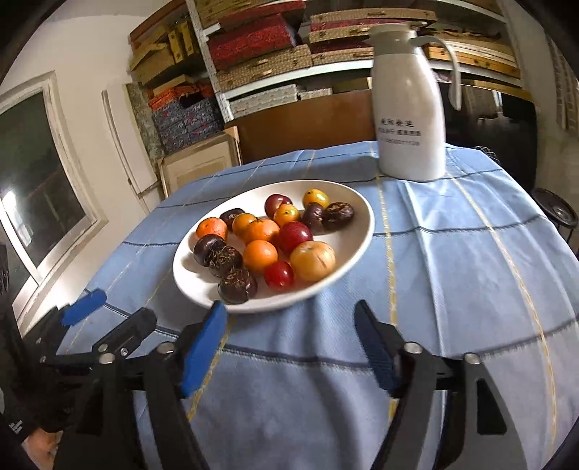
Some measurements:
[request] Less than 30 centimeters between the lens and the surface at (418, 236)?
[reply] yes
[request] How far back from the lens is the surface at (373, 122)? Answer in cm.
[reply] From where the picture was taken, the surface at (373, 122) is about 95.7 centimeters away.
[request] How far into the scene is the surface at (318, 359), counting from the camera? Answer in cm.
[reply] Relative to the camera, the surface at (318, 359) sits at a depth of 16.0 centimeters.
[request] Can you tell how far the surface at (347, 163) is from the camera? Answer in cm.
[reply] Seen from the camera, the surface at (347, 163) lies at a depth of 46.5 centimeters.
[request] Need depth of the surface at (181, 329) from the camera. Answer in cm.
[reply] The surface at (181, 329) appears at a camera distance of 21.6 centimeters.
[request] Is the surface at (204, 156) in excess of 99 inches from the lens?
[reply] no
